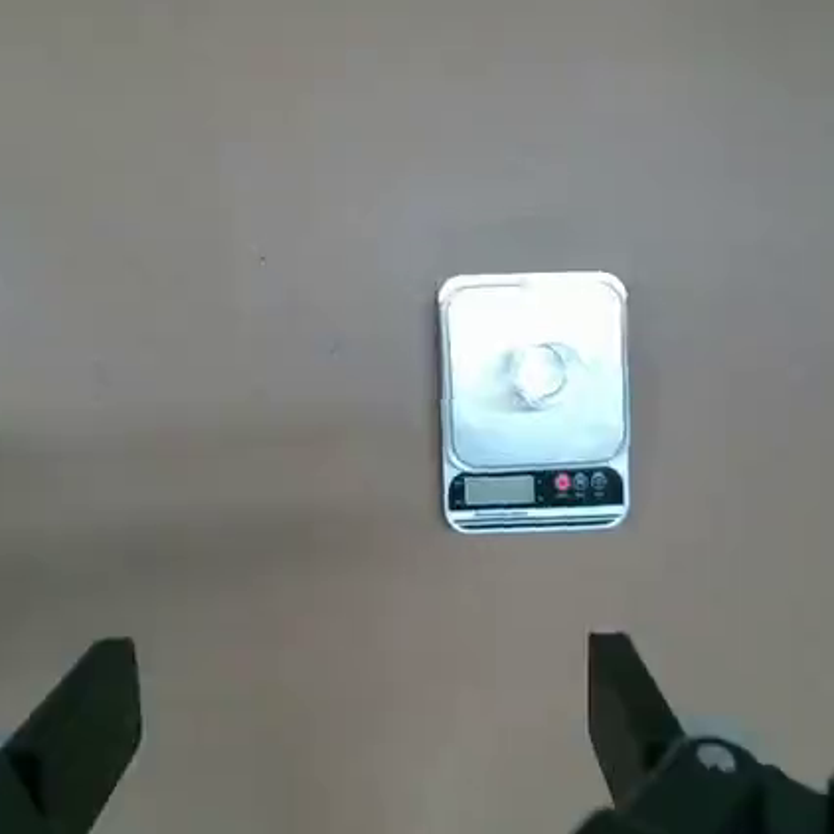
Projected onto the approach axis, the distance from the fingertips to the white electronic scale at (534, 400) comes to 434 mm.
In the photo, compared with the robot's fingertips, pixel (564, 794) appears lower.
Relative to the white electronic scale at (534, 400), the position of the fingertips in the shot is lower.
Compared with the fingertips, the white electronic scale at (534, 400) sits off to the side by 101 mm right.
